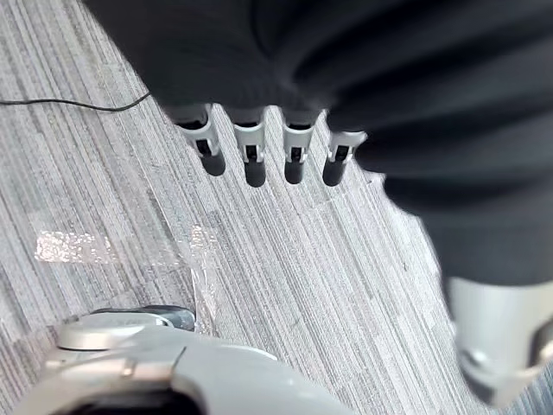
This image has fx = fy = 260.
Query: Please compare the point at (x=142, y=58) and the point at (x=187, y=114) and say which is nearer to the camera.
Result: the point at (x=142, y=58)
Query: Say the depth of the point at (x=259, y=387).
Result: 4.5 inches
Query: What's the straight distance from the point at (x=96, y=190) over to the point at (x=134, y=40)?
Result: 22.7 inches
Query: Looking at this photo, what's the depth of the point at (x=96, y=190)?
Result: 20.7 inches
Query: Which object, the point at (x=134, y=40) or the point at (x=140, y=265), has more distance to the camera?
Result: the point at (x=140, y=265)
